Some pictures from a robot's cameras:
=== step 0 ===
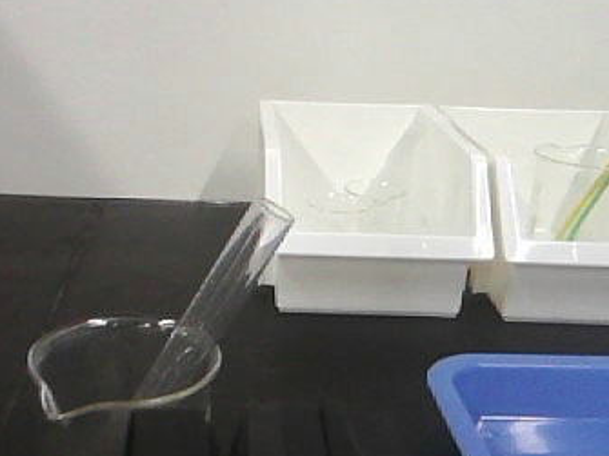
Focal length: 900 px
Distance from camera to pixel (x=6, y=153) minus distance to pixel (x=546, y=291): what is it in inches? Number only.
9
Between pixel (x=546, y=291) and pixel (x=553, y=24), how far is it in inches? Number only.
13
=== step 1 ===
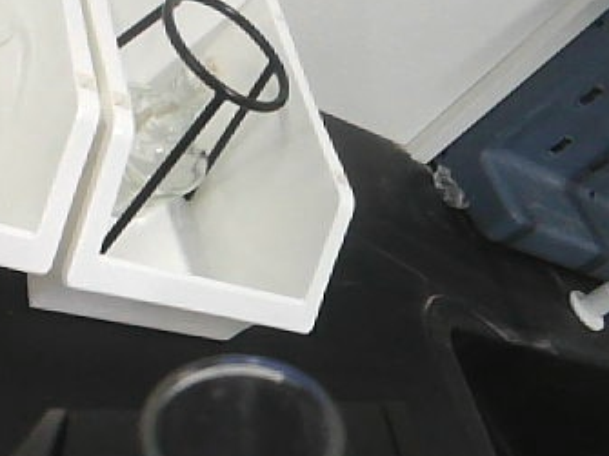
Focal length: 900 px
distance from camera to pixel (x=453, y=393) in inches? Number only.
26
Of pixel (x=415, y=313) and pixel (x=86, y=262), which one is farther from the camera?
pixel (x=415, y=313)
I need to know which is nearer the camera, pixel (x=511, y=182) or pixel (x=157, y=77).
pixel (x=157, y=77)
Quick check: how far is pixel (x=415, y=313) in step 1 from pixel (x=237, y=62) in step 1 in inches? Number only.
10
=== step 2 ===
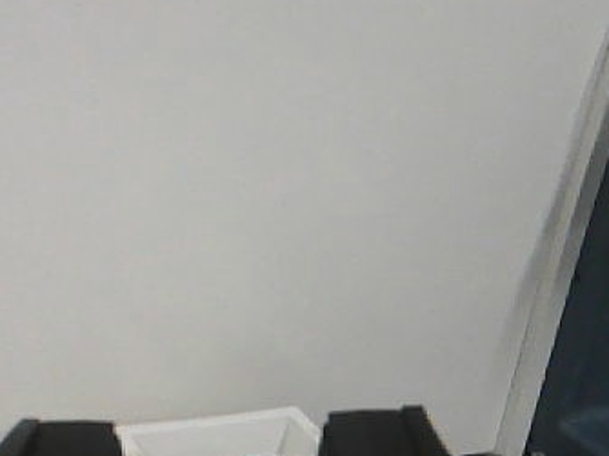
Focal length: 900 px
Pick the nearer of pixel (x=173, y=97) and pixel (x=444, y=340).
pixel (x=173, y=97)
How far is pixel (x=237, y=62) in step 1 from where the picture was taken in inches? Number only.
22
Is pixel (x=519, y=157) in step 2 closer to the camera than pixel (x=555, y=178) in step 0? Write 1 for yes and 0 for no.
0
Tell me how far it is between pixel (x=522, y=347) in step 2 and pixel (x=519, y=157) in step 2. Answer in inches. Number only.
8
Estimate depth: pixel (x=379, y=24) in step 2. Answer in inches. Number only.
27
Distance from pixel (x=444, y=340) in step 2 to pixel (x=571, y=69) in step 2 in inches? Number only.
10
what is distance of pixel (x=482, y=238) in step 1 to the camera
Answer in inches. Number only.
33
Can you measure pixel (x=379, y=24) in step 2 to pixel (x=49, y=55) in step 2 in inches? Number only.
10
